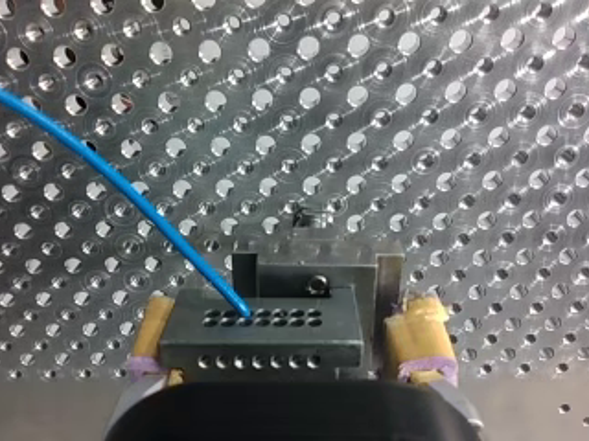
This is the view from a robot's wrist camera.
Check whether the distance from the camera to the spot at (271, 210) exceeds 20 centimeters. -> Yes.
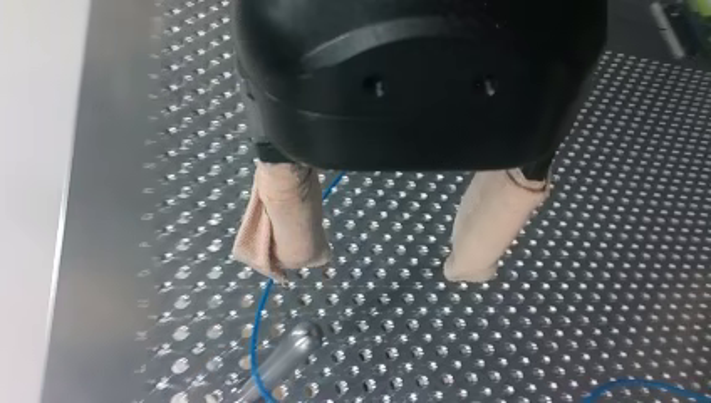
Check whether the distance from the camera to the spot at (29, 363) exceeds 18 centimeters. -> Yes.
